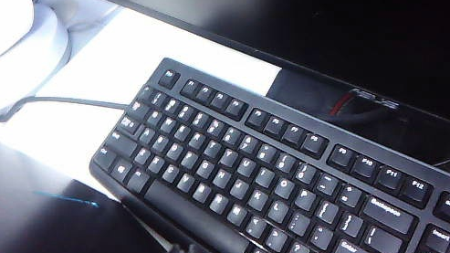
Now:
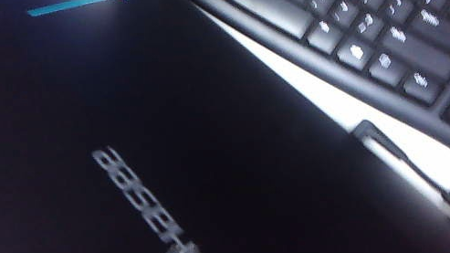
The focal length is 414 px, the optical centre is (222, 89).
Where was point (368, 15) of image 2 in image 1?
[295, 242]
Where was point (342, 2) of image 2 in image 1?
[272, 228]
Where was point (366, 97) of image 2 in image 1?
out of view
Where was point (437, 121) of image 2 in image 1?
out of view
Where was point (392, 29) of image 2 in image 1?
out of view
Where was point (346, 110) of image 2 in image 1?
out of view
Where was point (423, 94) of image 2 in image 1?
out of view
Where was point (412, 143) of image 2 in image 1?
out of view
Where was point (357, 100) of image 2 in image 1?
out of view
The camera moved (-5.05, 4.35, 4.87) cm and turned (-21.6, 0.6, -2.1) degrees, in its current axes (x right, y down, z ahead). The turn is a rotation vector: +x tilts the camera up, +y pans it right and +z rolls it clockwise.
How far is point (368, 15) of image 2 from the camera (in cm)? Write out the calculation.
In image 1: (295, 242)
Lens distortion: small
Corrected for the turn = (295, 242) rotated by (21.6, -0.6, 2.1) degrees = (284, 82)
Shift in x = 284 - 368 = -84 px
Pixels from centre = 284 - 222 = 62 px
Depth = (focal length * move right - pixels from centre * move ahead) / shift = (414 * (-5.05) - 62 * 4.87) / (-84) = (-2090.7 - 301.94) / (-84) = -2392.64 / (-84) = 28.5 cm
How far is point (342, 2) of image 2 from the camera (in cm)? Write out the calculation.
In image 1: (272, 228)
Lens distortion: small
Corrected for the turn = (272, 228) rotated by (21.6, -0.6, 2.1) degrees = (263, 69)
Shift in x = 263 - 342 = -79 px
Pixels from centre = 263 - 222 = 41 px
Depth = (focal length * move right - pixels from centre * move ahead) / shift = (414 * (-5.05) - 41 * 4.87) / (-79) = (-2090.7 - 199.67) / (-79) = -2290.37 / (-79) = 29.0 cm
